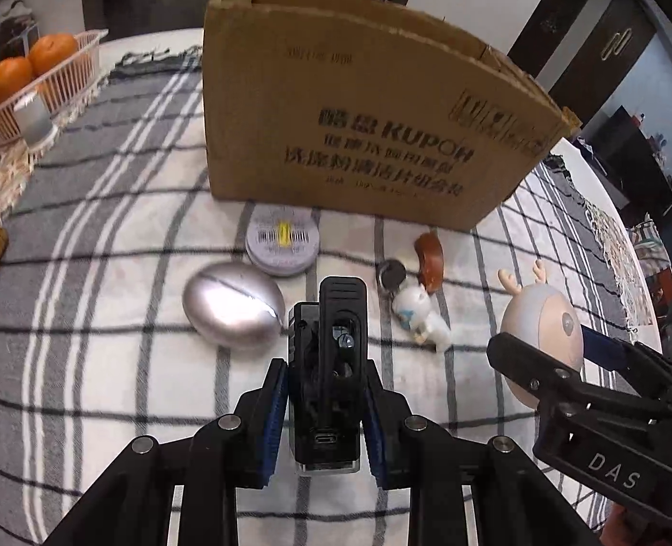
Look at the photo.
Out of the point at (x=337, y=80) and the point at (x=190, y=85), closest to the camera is the point at (x=337, y=80).
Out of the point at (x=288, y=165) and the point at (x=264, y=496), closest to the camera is the point at (x=264, y=496).
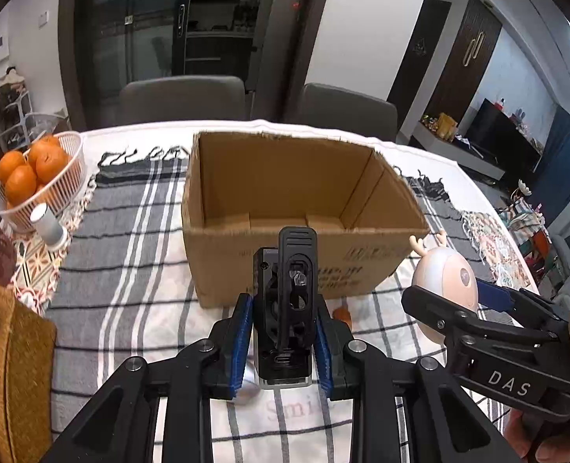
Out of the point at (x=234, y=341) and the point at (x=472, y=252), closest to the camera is the point at (x=234, y=341).
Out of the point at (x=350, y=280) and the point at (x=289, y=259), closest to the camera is the point at (x=289, y=259).
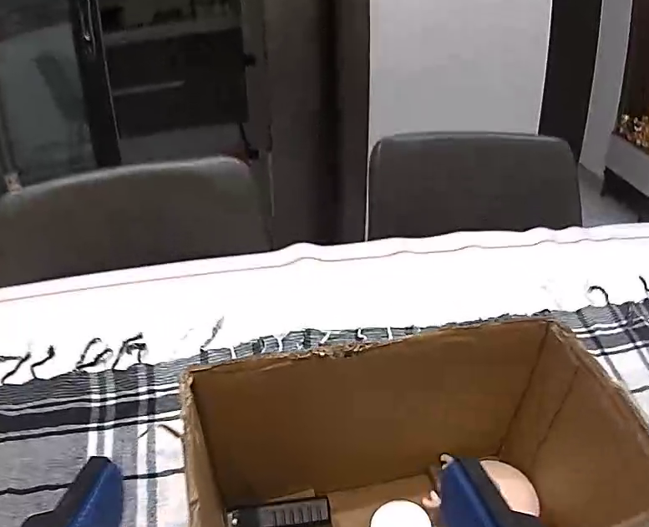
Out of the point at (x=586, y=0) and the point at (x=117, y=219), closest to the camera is the point at (x=117, y=219).
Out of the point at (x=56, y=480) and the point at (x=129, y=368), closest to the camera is the point at (x=56, y=480).
